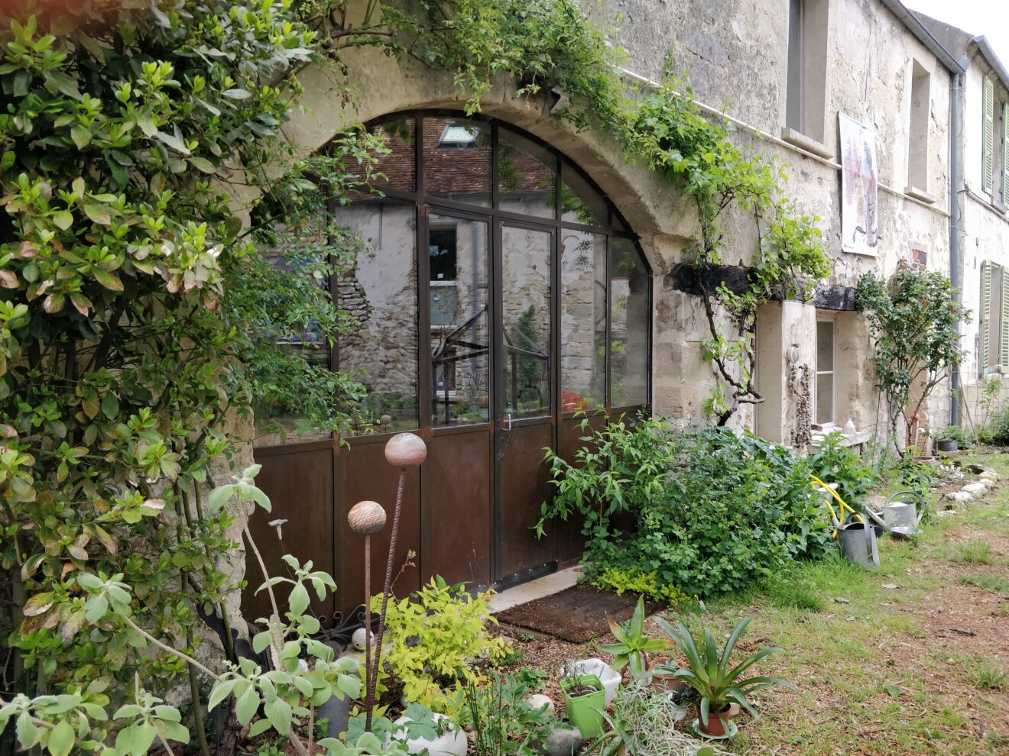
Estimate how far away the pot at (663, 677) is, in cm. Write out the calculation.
Opposite edges: (647, 683), (682, 683)
Real size ≈ 14.9 cm
Size in the image = 682 - 647 = 35 px
Focal length ≈ 700 px
Distance from the camera = focal length * real size / size in the image = 700 * 14.9 / 35 = 298.0 cm
